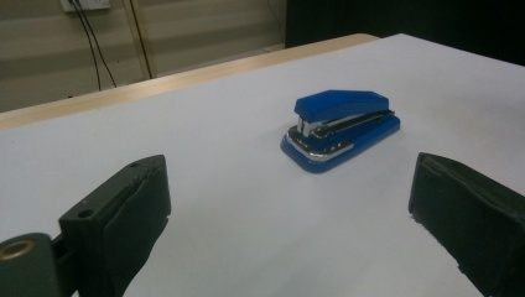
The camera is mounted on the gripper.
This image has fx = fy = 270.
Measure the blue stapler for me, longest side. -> Roughly 11.3cm at its longest.
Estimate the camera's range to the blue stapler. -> Depth: 25.9cm.
